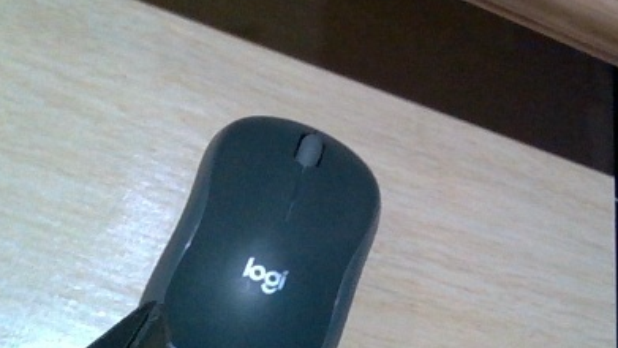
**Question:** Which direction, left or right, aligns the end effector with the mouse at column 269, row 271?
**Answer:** Left.

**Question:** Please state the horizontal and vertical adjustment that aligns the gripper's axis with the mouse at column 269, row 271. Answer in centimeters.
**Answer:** 3.3 centimeters left, 3.1 centimeters down.

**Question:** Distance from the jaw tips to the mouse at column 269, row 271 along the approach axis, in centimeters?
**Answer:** 5.4 centimeters.

